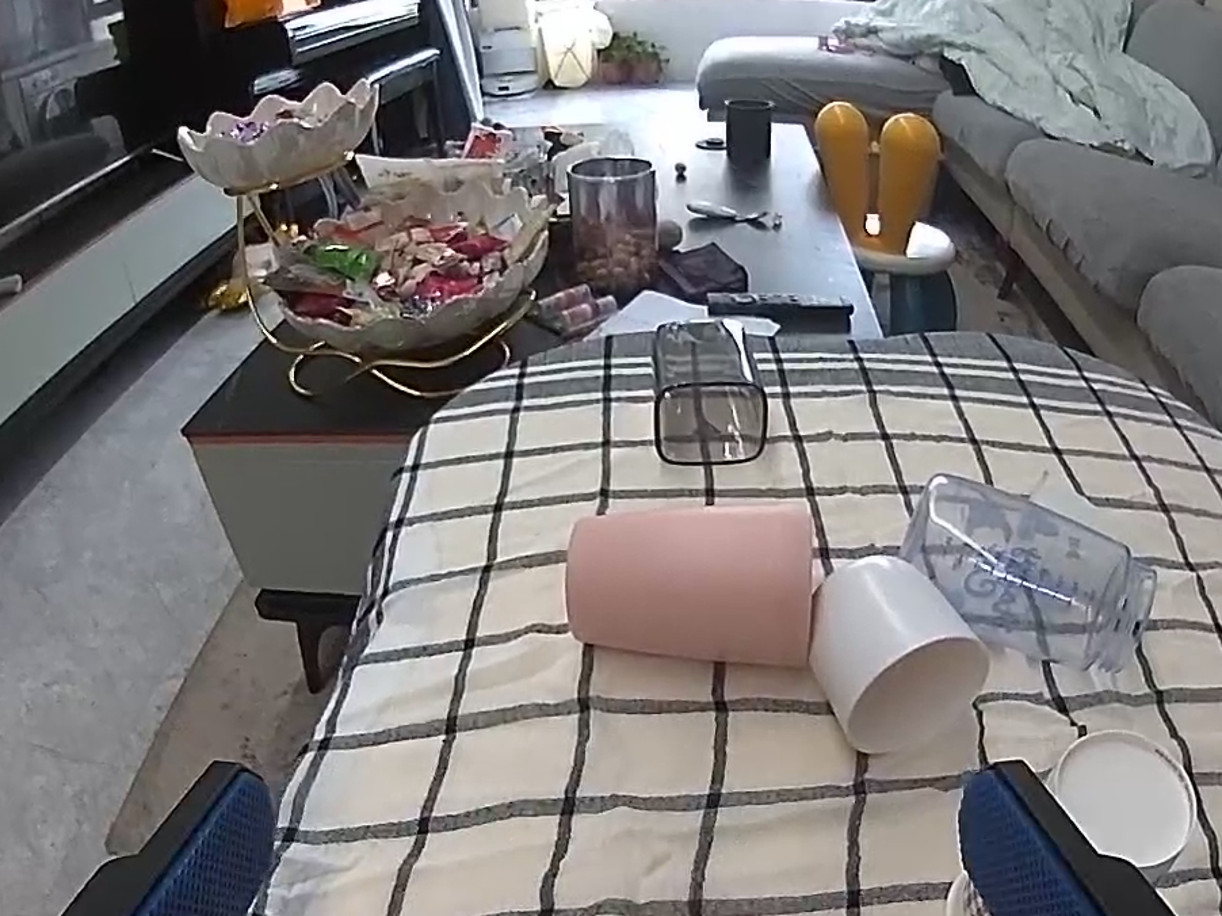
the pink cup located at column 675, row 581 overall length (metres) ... 0.105
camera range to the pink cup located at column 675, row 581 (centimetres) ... 34.8
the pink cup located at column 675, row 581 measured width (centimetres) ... 6.6
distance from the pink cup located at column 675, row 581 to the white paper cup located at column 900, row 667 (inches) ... 3.9
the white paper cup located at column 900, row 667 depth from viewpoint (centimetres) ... 30.2
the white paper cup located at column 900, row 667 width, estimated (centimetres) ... 6.2
